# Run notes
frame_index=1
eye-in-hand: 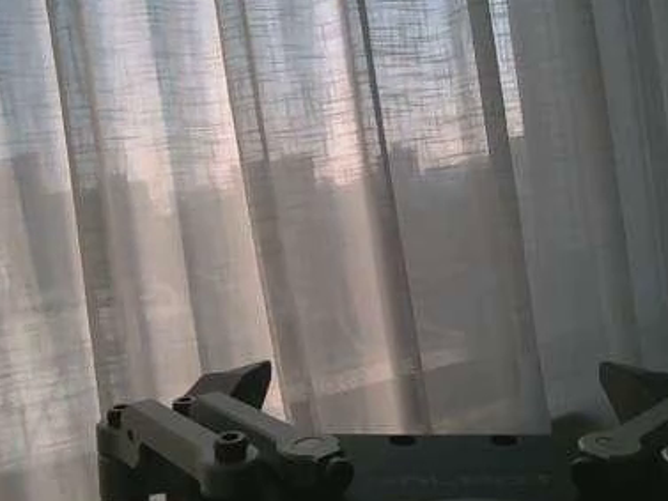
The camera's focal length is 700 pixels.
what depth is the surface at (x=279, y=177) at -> 86.6 cm.
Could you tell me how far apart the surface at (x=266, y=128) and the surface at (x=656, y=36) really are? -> 63.5 cm.
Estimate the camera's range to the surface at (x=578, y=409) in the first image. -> 98.9 cm.
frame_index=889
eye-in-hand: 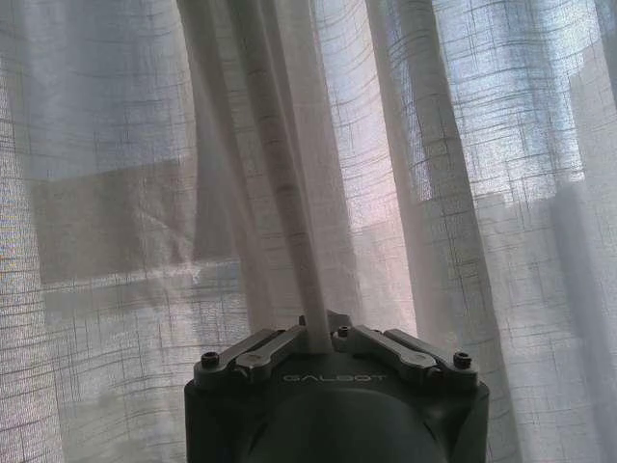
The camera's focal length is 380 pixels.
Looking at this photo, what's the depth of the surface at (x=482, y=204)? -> 32.4 cm.
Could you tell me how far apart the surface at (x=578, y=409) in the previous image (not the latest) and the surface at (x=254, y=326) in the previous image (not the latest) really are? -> 48.4 cm.
